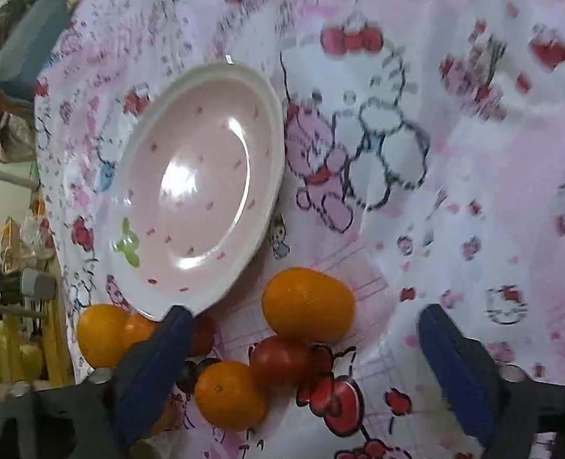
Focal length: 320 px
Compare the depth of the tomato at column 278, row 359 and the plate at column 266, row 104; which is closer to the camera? The tomato
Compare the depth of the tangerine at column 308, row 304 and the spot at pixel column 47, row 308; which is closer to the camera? The tangerine at column 308, row 304
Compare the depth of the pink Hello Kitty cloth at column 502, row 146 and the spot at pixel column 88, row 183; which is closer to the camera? The pink Hello Kitty cloth at column 502, row 146
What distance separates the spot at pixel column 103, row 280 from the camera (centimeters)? 28.0 cm
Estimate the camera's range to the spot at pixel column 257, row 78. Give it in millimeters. 203 mm
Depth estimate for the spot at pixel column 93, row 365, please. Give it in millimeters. 218 mm
